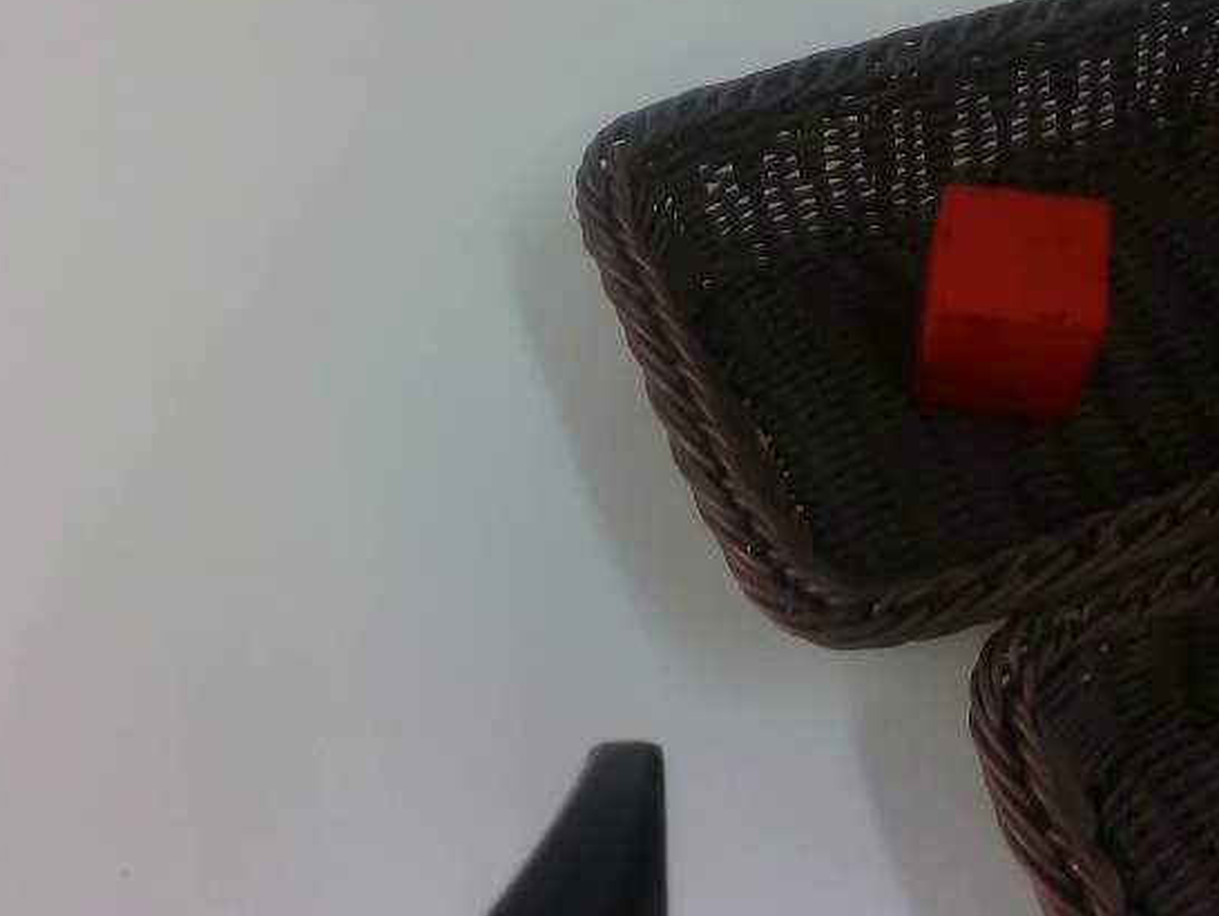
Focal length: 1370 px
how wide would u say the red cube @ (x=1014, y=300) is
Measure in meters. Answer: 0.051 m or so.
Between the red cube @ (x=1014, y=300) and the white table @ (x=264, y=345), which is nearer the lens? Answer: Pretty sure it's the red cube.
